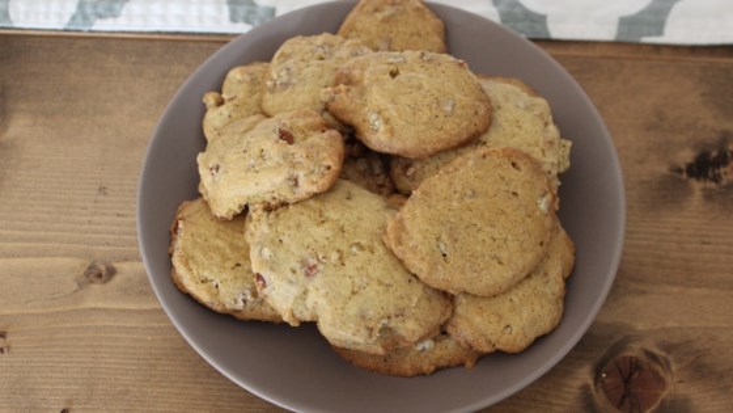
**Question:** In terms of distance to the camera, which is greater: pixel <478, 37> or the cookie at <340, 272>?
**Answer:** pixel <478, 37>

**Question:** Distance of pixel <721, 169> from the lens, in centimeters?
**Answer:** 57.0 cm

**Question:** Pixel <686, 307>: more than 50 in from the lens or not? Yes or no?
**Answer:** no

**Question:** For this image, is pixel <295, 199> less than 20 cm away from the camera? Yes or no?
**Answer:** no

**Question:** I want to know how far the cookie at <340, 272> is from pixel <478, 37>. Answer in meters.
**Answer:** 0.149 m

